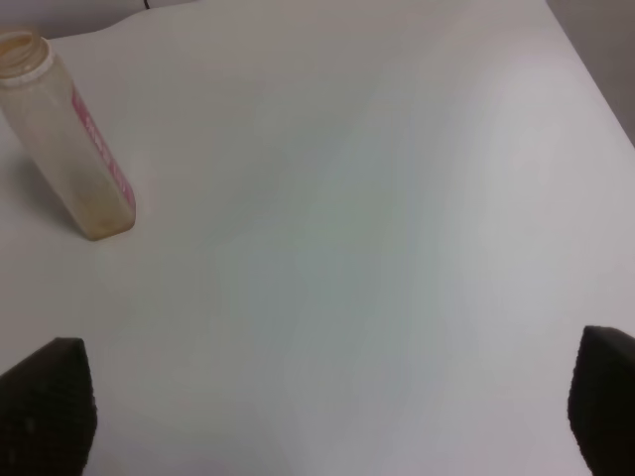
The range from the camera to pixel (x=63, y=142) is 36 cm.
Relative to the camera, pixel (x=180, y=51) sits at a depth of 57 cm.
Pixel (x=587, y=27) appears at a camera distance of 63 cm.
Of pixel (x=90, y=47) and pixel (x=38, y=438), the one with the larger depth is pixel (x=90, y=47).
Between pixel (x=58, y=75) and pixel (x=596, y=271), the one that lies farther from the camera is pixel (x=596, y=271).
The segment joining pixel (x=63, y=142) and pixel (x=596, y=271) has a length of 34 cm.
